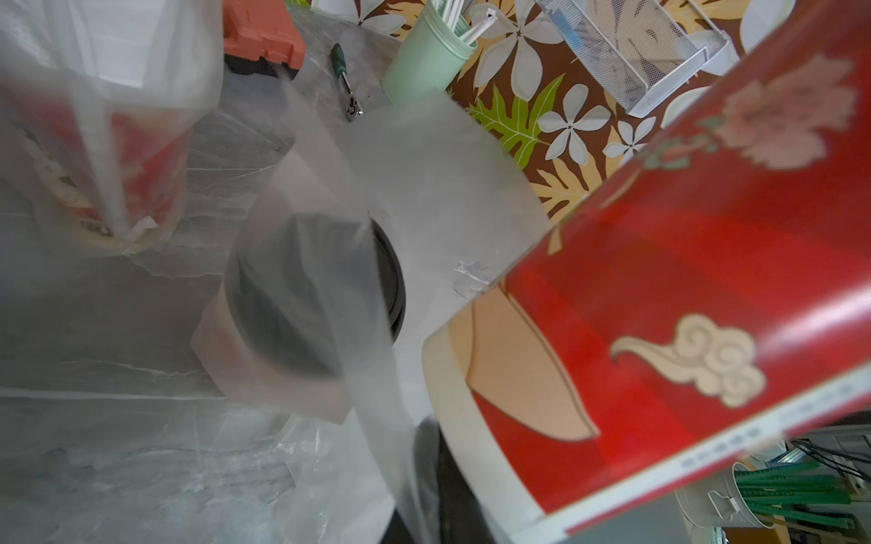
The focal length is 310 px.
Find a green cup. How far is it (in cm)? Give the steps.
Position in the image: (428, 63)
Endpoints: (402, 43), (453, 77)
Size in the image = √((453 − 402)² + (77 − 43)²) = 61 px
True size ≈ 10.1 cm
Distance from the camera = focal length × true size / size in the image = 310 × 10.1 / 61 = 51.3 cm
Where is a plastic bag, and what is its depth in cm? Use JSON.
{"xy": [110, 70], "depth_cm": 11.8}
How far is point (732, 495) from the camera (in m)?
0.547
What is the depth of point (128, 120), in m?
0.137
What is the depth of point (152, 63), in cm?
13.2
